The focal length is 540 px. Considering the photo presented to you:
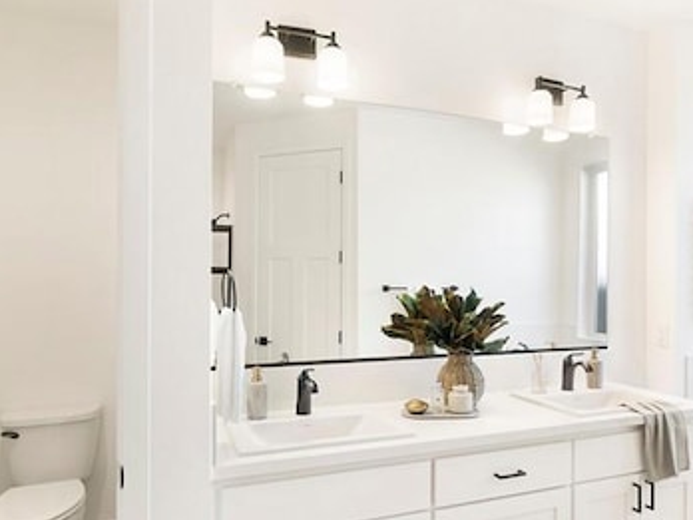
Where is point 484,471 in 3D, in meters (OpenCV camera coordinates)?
(0.45, 0.68, 1.67)

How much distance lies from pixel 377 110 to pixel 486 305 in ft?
3.13

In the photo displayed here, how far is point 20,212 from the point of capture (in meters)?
2.68

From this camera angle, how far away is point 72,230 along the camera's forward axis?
107 inches

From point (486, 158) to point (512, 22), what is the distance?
0.65m

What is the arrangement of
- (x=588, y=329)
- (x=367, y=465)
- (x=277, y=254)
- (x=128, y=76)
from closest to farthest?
(x=128, y=76) → (x=367, y=465) → (x=277, y=254) → (x=588, y=329)

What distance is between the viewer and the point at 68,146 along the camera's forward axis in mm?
2730

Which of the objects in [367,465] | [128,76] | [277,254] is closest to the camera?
[128,76]

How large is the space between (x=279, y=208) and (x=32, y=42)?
5.16 feet

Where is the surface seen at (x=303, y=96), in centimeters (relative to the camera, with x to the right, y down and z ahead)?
(-15, -62, 211)

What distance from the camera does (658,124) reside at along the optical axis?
262 cm

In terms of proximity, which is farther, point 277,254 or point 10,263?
point 10,263

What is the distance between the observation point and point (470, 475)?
5.43 feet

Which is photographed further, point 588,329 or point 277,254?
point 588,329

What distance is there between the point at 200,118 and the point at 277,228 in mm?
782

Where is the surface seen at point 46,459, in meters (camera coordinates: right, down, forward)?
(-1.32, 0.90, 2.52)

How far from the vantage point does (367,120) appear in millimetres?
2191

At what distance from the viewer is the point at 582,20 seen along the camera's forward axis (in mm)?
2574

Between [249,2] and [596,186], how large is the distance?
174 cm

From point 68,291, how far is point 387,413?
1696 mm

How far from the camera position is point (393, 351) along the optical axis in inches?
85.2

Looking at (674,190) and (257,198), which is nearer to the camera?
(257,198)

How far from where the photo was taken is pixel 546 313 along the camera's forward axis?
2414 mm
